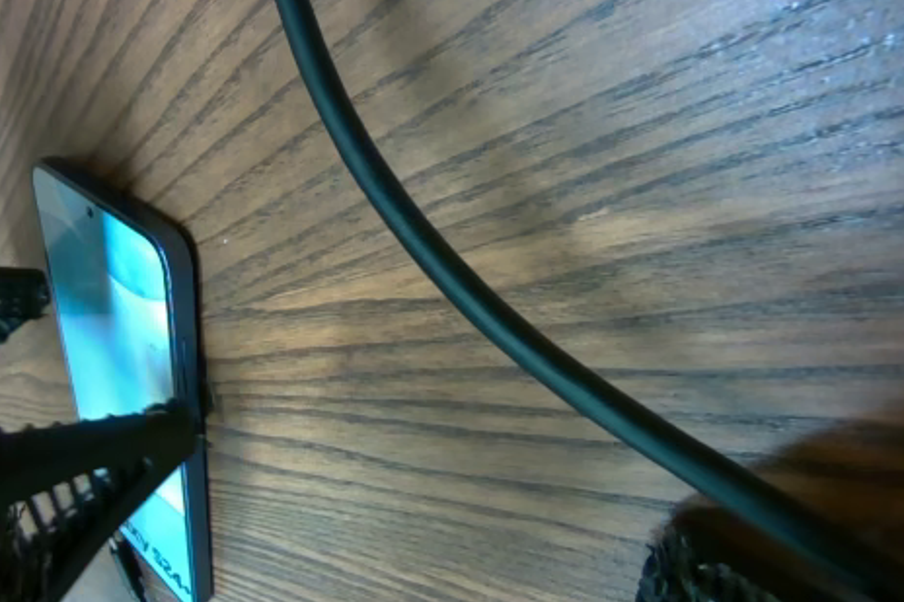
What two moves in the plane perpendicular to the gripper's axis would put the TCP in line with the phone?
A: right by 6.7 cm, up by 1.7 cm
B: left by 6.7 cm, up by 1.7 cm
B
how much further forward from the jaw tips to the phone
A: 74.8 cm
B: 18.5 cm
C: 37.2 cm
D: 9.2 cm
D
